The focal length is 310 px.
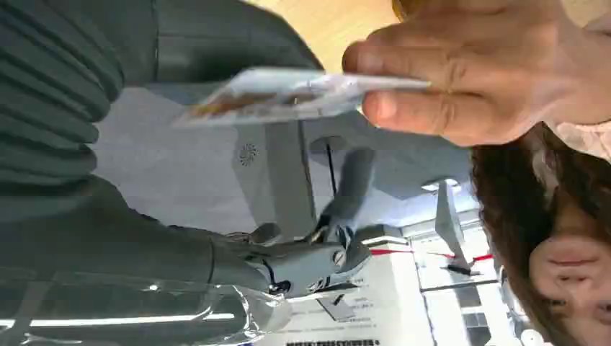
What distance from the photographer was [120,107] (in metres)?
1.65

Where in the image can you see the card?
(288,97)

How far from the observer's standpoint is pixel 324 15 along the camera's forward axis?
36.3cm

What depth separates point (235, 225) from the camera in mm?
4135

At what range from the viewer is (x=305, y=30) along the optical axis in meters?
0.38

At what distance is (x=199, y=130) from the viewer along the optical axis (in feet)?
6.48

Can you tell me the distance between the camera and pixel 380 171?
300.3cm
